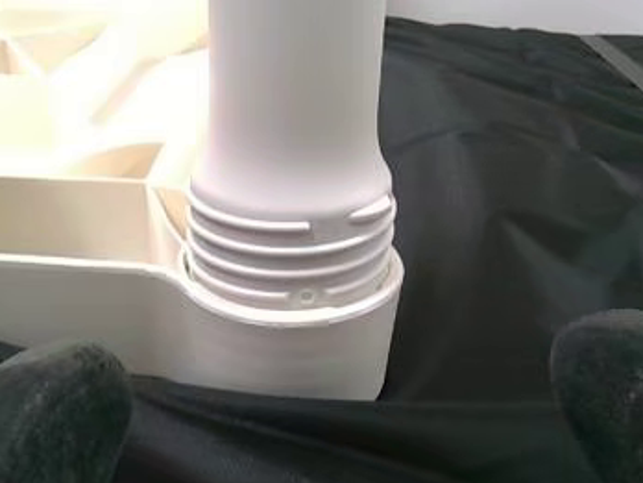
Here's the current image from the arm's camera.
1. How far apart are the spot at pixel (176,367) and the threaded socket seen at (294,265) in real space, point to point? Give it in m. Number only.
0.040
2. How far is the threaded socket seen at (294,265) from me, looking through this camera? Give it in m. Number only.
0.145
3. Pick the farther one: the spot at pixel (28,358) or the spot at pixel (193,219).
spot at pixel (193,219)
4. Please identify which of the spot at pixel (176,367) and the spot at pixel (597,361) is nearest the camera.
spot at pixel (597,361)
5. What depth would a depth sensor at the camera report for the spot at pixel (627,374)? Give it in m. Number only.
0.083
